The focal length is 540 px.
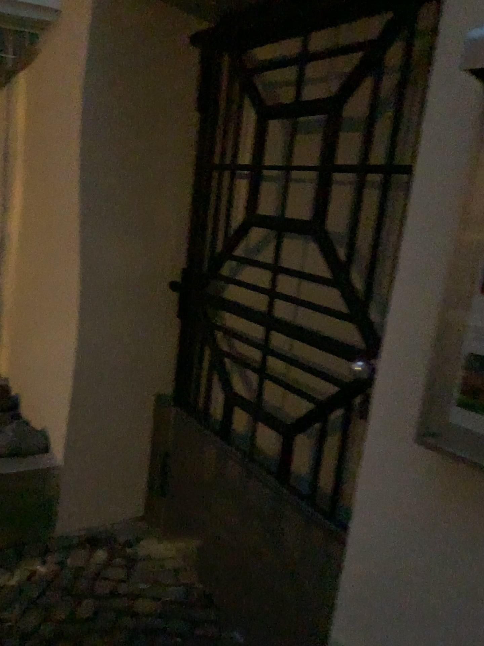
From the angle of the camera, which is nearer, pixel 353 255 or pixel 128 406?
pixel 353 255

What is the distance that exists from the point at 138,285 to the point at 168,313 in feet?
0.59

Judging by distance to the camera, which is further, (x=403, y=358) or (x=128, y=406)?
(x=128, y=406)

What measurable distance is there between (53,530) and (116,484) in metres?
0.29

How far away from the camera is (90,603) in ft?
6.06

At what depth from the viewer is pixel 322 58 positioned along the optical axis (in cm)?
168

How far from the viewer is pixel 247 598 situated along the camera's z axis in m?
1.82

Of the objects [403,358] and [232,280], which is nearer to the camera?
[403,358]

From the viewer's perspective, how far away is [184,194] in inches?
84.3

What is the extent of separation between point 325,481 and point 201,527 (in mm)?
626

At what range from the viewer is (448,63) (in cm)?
81

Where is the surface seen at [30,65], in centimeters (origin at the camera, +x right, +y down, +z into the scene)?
(-126, -150, 320)

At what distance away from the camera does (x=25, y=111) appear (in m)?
3.21

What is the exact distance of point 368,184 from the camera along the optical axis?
5.07ft

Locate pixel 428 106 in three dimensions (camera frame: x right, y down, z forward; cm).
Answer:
(29, -33, 84)

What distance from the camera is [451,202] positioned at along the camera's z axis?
798 millimetres

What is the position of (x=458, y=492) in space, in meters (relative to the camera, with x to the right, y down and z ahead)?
(0.33, 0.27, 0.81)

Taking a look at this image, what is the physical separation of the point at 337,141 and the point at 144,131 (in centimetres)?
80

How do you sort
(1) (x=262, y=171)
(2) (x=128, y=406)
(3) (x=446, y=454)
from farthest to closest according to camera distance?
(2) (x=128, y=406), (1) (x=262, y=171), (3) (x=446, y=454)

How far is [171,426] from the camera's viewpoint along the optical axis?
86.4 inches

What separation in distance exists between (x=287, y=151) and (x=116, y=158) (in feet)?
2.15

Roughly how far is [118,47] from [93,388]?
4.19ft

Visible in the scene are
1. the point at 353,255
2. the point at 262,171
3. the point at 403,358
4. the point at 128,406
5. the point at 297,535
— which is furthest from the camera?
the point at 128,406
